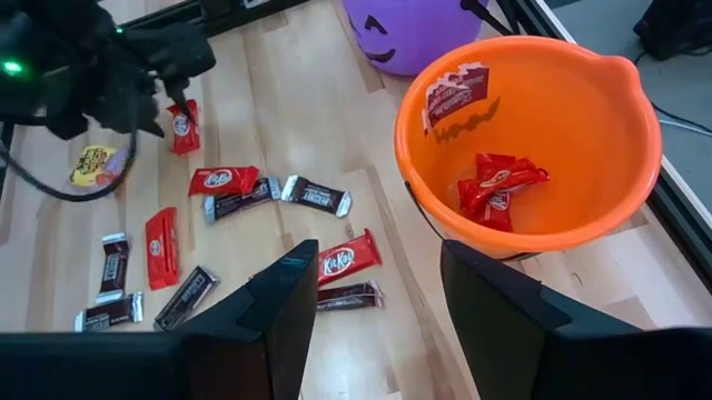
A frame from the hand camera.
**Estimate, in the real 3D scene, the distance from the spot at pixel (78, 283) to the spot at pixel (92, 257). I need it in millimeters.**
approx 32 mm

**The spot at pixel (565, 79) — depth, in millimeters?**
The depth is 276 mm.

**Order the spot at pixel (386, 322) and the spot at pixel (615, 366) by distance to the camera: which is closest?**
The nearer one is the spot at pixel (615, 366).

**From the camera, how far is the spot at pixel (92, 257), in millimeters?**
Somewhere near 423 mm.

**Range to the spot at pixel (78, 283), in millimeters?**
It's roughly 412 mm from the lens.

